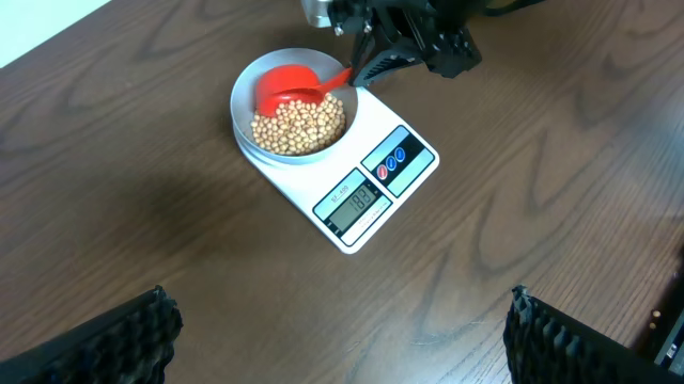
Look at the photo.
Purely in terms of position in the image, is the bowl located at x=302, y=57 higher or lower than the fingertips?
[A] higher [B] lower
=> [A]
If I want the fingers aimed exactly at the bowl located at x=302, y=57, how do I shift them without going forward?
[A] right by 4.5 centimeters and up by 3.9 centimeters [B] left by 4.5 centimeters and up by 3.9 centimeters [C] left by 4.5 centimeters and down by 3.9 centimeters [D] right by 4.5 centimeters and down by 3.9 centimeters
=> [B]
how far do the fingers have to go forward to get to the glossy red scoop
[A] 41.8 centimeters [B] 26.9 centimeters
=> [B]
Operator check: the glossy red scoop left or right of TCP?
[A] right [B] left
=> [B]
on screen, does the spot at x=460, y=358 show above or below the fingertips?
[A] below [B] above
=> [A]
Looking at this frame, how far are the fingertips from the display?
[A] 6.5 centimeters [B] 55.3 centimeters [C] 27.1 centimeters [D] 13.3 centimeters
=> [C]
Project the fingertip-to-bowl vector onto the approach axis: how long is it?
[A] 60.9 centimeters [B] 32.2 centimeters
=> [B]
